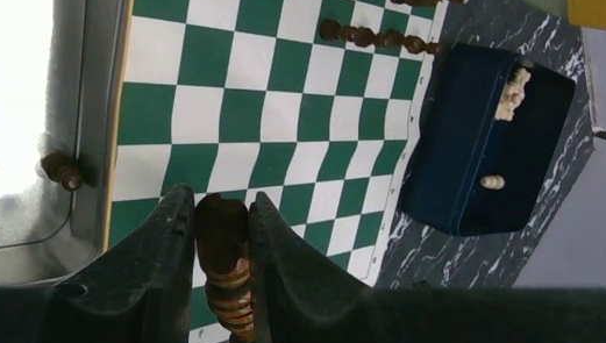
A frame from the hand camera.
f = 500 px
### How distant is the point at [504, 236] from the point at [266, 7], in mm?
Looks like 576 millimeters.

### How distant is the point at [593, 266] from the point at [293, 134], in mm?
Looks like 682 millimeters.

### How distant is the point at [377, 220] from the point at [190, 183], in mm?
Looks like 236 millimeters.

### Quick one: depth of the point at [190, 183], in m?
About 0.33 meters.

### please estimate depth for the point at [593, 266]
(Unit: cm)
Somewhere near 86 centimeters.

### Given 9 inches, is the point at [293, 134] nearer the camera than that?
no

